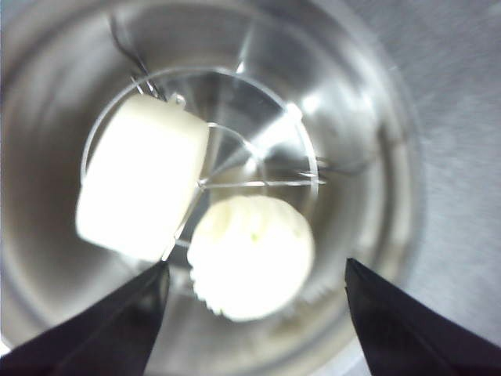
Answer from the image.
If this photo were flipped top-to-bottom, which side of the smooth loaf-shaped bun at x=141, y=188 would the ridged shell-shaped bun at x=252, y=257 be on: right or left?
right
If the smooth loaf-shaped bun at x=141, y=188 were in the middle of the frame, which direction, right or left, would the camera turn to put the ridged shell-shaped bun at x=252, y=257 there instead?
right
